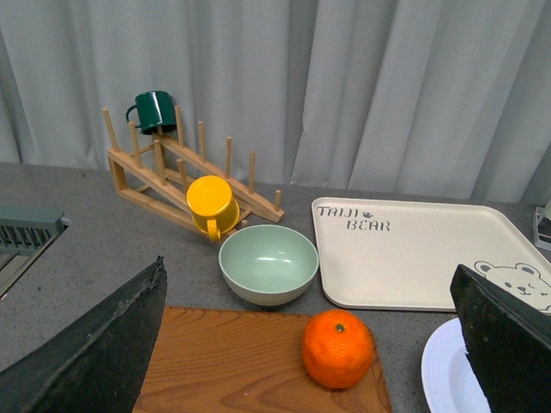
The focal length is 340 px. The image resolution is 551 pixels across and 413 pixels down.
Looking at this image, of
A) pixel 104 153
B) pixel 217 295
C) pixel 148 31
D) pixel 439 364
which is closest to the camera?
pixel 439 364

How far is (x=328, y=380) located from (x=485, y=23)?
606 mm

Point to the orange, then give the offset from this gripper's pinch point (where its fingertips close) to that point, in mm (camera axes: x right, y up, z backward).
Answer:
[337, 348], offset (51, -114, -230)

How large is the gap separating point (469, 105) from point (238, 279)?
0.529m

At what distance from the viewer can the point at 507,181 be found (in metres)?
0.727

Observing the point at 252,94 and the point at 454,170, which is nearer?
the point at 252,94

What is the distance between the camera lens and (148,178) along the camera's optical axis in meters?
0.588

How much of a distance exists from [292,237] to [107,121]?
371mm

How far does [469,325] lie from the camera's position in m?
0.090

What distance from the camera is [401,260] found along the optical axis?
55.8 cm

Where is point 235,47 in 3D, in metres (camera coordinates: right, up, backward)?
(-0.070, 0.292, -0.610)

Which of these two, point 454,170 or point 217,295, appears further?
point 454,170

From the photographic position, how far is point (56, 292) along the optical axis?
462mm

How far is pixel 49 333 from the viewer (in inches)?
16.11

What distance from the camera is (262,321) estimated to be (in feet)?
1.406

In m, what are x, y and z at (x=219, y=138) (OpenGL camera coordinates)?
(-0.114, 0.148, -0.702)

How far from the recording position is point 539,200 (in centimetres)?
74.6

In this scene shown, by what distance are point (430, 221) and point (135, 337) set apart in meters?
0.675

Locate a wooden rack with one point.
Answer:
(193,176)

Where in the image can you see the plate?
(448, 374)

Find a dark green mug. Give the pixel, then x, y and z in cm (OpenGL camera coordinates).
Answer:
[154,111], at (-22.9, 19.1, -65.1)
